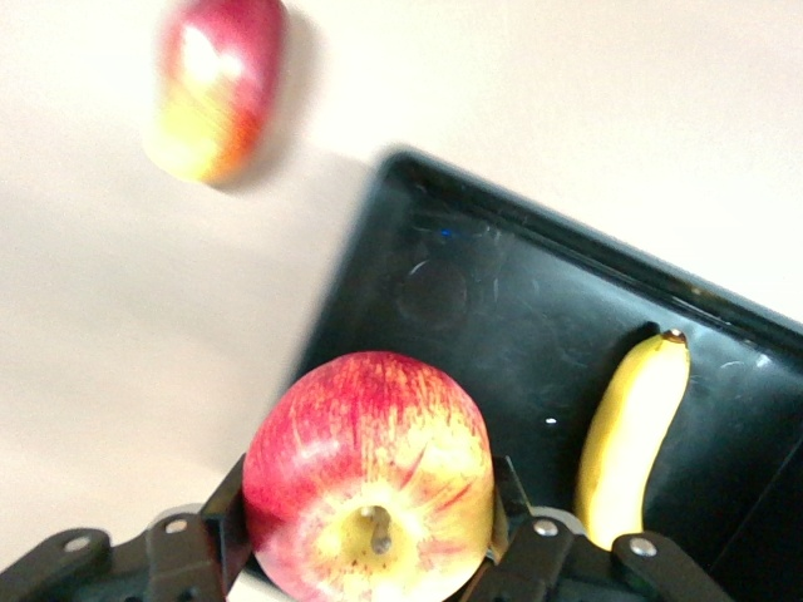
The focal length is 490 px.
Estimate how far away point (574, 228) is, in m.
0.219
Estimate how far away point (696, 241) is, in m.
0.306
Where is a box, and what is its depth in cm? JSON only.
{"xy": [527, 340], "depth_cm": 32.7}
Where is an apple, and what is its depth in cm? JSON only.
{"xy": [366, 477], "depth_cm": 12.1}
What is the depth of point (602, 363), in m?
0.325
